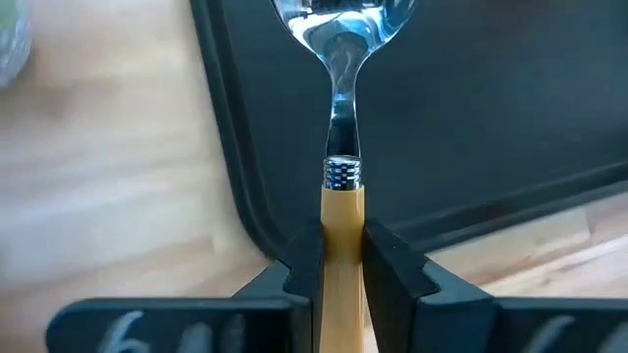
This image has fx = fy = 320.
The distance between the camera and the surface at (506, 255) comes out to 276 millimetres.
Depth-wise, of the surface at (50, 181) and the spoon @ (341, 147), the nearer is the spoon @ (341, 147).
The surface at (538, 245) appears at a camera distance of 285 millimetres.
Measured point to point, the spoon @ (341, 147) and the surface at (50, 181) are 204 millimetres apart.
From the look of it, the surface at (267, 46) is 229 millimetres from the camera.
